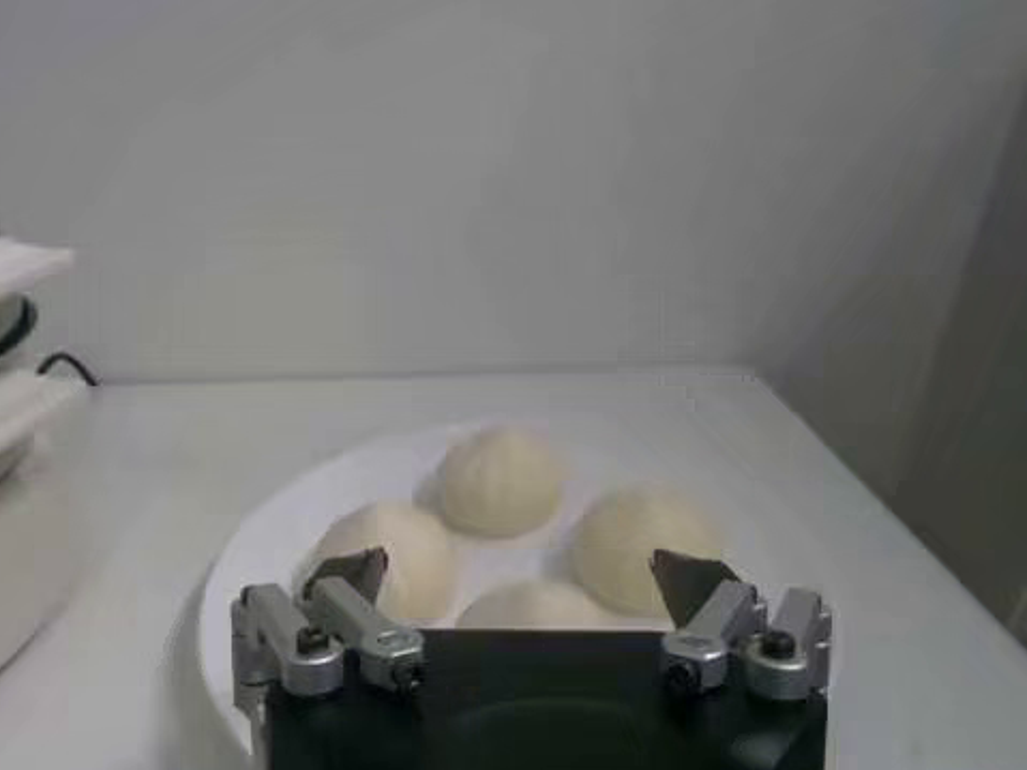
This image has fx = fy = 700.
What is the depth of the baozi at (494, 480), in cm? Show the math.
Physical span ≈ 7.0 cm
Endpoints: (470, 436), (524, 533)
Span in the image = sqrt((524 - 470)^2 + (533 - 436)^2) = 111 px
Distance from the camera = focal length * physical span / span in the image = 700 * 7.0 / 111 = 44.1 cm
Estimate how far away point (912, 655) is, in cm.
34.6
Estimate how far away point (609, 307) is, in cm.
66.5
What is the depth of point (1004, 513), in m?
0.819
